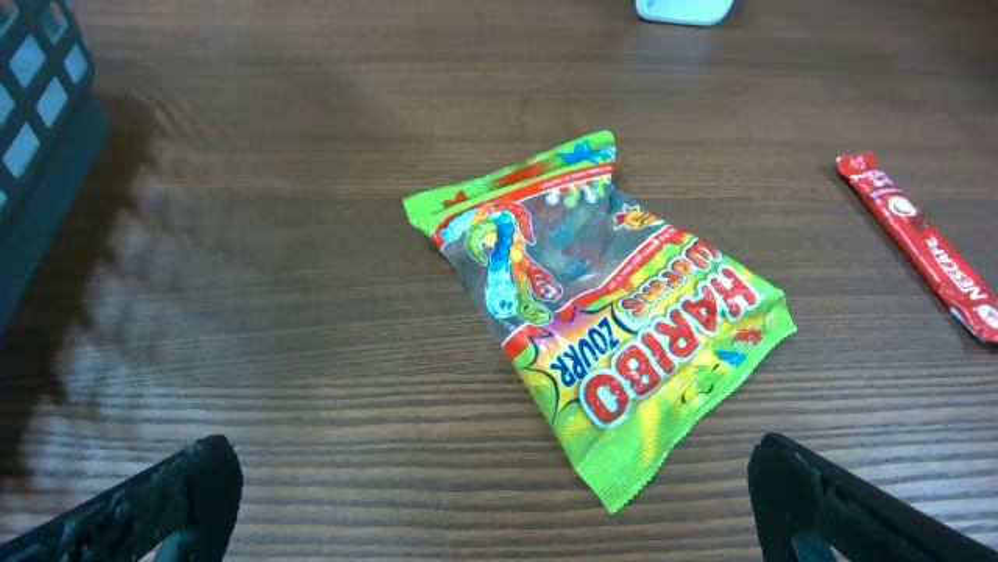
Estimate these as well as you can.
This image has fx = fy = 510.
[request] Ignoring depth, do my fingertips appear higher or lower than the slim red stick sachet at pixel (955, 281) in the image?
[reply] Lower.
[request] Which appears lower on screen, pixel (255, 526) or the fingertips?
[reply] Pixel (255, 526).
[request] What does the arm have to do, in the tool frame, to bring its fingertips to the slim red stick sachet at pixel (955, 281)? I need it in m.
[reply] 0.277 metres to the right; 0.062 metres down; 0.204 metres forward.
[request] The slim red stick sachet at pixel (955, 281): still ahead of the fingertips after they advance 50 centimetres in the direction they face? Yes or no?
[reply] no
